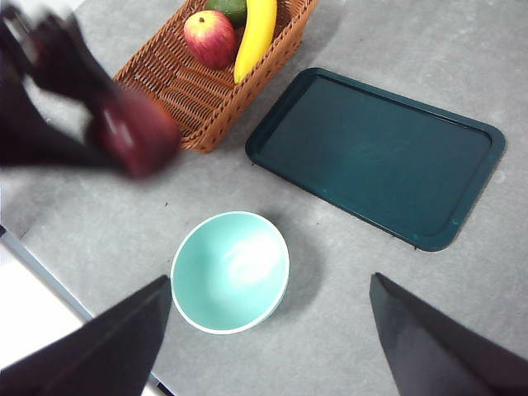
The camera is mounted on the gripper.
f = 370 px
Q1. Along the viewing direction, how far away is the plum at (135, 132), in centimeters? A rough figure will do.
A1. 22 centimeters

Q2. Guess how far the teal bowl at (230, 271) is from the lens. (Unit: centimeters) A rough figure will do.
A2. 41 centimeters

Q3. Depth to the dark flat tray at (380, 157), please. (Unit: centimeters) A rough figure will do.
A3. 43 centimeters

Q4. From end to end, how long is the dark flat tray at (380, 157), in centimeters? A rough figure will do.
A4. 27 centimeters

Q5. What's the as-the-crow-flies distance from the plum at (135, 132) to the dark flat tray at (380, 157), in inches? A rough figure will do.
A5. 12 inches

